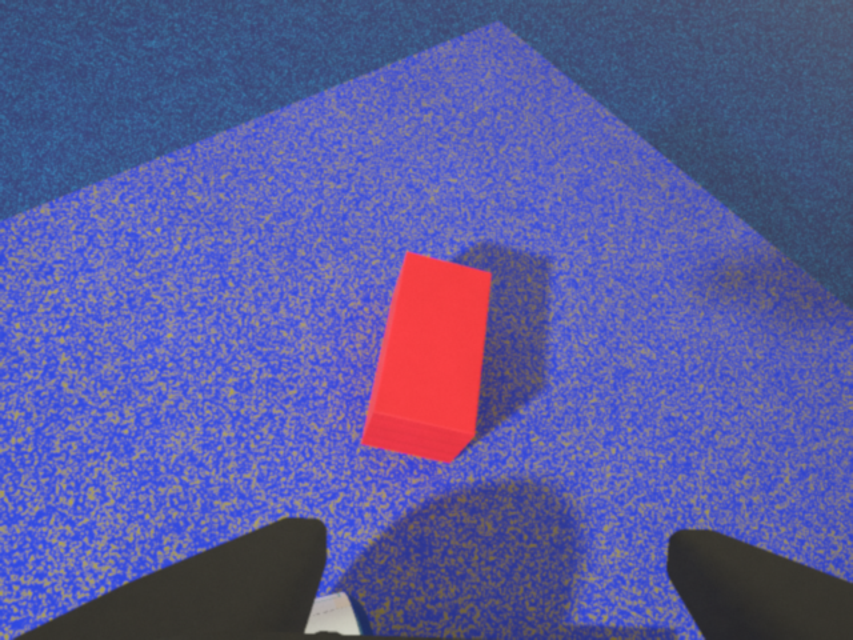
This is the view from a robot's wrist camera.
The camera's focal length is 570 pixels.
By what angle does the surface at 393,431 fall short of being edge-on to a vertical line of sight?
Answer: 0 deg
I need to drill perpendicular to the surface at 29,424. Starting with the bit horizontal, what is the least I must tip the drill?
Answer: 90 deg
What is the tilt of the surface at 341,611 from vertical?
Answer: 33 deg
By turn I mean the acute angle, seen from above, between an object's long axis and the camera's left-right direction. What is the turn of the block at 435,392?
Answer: 82 deg
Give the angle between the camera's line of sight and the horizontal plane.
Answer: 57 deg
